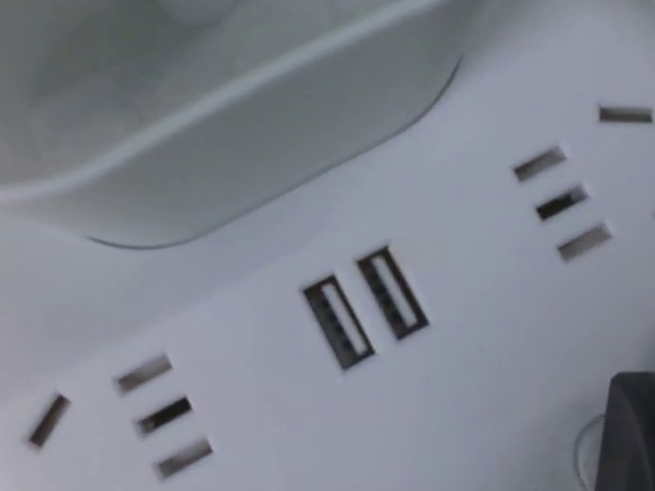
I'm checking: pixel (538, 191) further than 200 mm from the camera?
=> No.
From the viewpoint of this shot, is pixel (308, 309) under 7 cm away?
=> No.
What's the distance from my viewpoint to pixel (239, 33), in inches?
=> 5.2 in.
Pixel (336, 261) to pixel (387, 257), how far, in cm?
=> 0.7 cm.
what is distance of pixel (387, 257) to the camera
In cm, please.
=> 12.5 cm.
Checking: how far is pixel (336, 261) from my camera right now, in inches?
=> 4.9 in.
